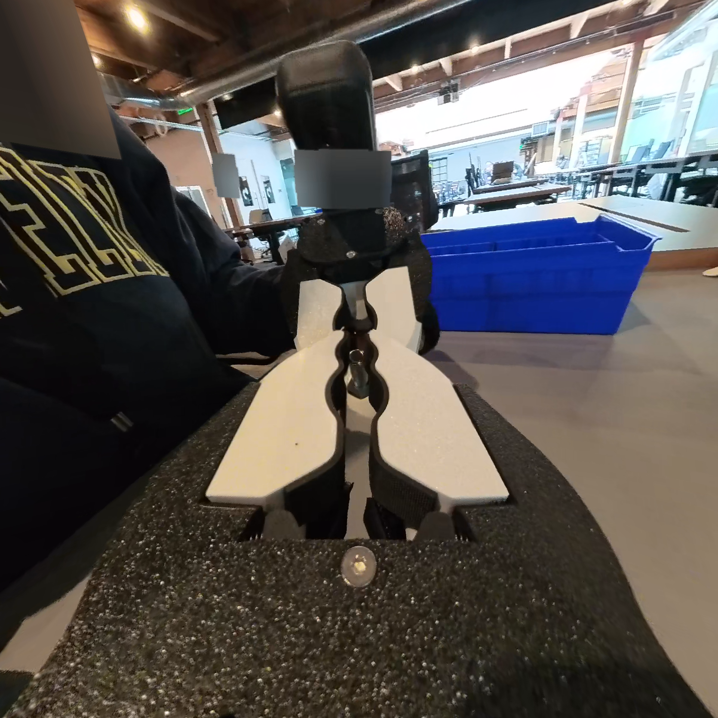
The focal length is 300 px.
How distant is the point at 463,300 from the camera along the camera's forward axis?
1.218 ft

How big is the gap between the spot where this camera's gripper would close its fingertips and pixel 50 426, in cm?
19.4

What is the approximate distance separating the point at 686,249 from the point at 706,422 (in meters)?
0.435

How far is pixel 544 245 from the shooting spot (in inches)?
18.68

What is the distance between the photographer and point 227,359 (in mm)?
432

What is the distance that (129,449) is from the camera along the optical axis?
227 millimetres

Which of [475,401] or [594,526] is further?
[475,401]

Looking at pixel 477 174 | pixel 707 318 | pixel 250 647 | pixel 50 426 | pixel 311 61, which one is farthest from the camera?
pixel 477 174

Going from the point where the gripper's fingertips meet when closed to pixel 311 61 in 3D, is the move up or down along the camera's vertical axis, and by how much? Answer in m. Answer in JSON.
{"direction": "up", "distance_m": 0.118}

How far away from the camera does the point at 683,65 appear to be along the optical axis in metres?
4.304

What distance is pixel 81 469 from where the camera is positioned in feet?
0.642

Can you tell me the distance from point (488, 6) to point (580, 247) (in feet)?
17.799

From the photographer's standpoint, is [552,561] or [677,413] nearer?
[552,561]

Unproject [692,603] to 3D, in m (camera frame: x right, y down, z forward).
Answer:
(0.142, 0.104, 0.128)

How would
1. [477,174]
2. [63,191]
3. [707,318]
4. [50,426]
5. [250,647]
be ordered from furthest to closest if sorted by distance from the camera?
[477,174], [707,318], [63,191], [50,426], [250,647]

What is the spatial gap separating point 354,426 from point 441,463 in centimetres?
19.7

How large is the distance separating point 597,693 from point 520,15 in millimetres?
5754

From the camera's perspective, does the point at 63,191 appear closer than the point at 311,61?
No

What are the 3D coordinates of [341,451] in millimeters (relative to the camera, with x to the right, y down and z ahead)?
(-4, 22, 73)

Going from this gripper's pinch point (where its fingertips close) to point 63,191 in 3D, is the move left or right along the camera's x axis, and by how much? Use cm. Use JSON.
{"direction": "left", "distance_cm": 21.4}

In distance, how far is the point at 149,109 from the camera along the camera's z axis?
4970 mm

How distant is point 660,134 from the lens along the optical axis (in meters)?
4.477

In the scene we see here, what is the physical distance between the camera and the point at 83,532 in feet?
0.676

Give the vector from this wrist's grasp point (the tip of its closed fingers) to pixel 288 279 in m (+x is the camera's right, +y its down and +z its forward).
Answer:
(-0.045, -0.040, 0.049)

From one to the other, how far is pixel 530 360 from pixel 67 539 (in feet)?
1.337

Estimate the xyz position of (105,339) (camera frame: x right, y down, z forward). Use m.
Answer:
(-0.182, -0.014, 0.217)

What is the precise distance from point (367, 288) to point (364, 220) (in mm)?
55
